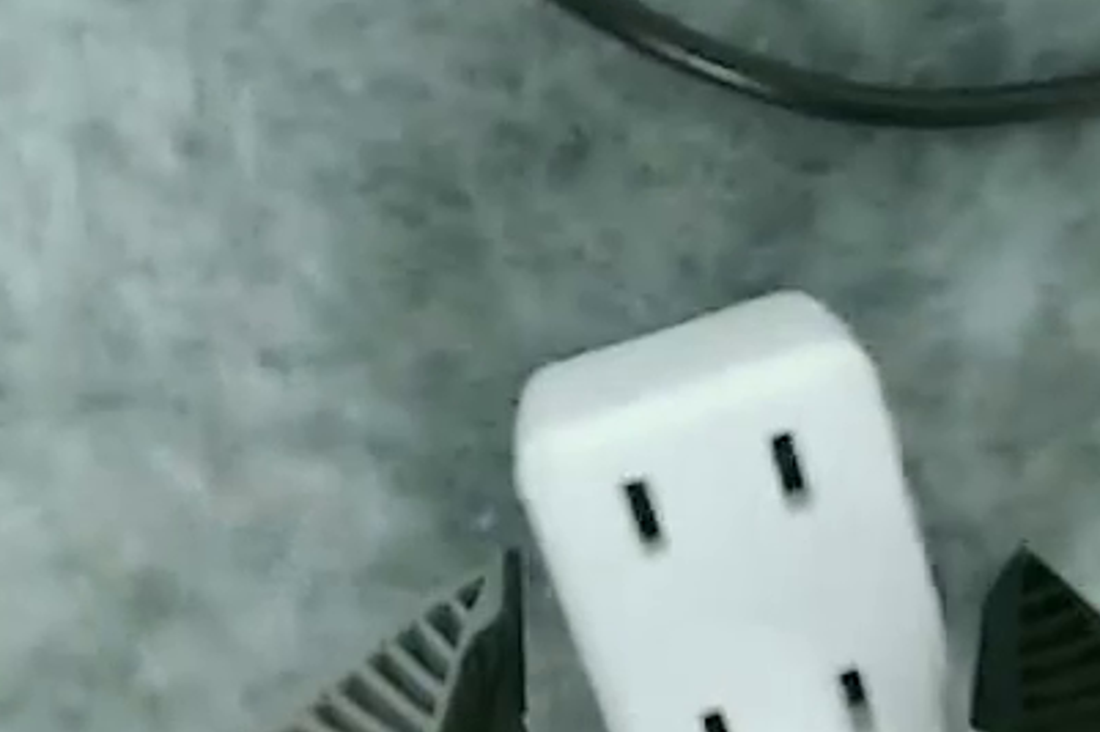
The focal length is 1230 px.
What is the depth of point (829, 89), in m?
0.11
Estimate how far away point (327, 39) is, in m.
0.10
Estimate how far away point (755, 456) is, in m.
0.10
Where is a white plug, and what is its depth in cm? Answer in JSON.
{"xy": [709, 464], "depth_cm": 9.6}
